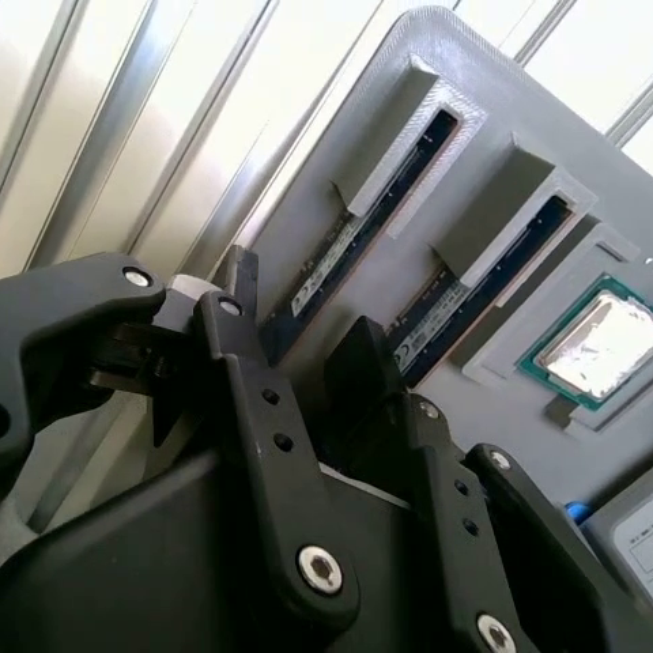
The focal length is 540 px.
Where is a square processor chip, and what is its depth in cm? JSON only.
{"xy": [611, 332], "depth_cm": 15.9}
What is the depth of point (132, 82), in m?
0.14
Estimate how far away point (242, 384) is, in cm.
8.9
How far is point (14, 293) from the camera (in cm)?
8.5
